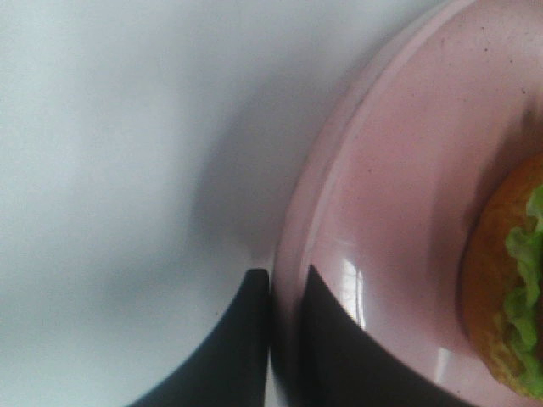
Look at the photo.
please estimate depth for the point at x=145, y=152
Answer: 4.9 inches
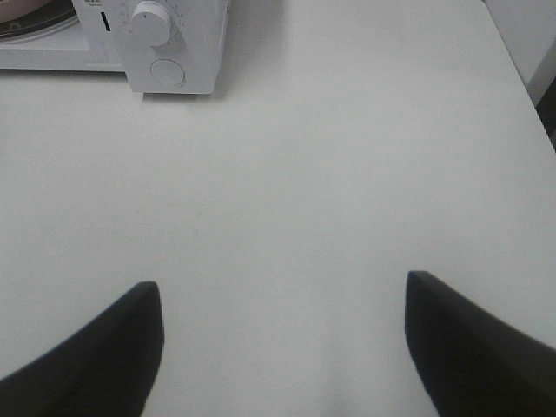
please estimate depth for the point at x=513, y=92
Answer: 19.7 inches
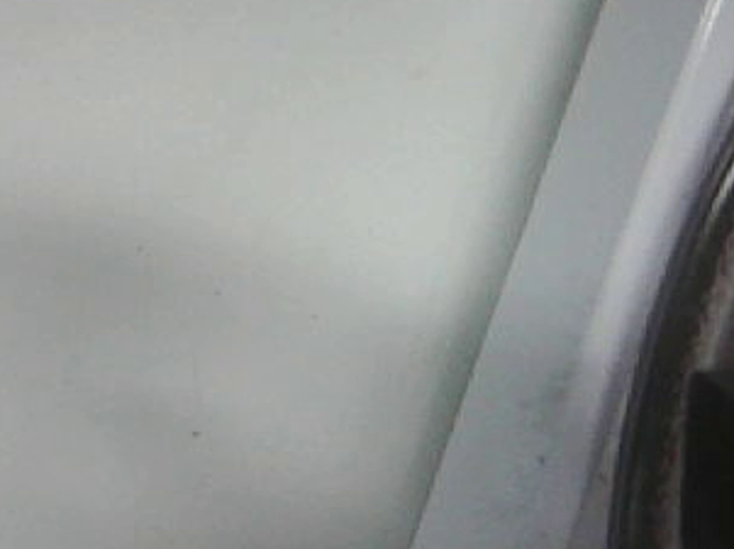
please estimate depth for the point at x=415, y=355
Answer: 8.6 inches
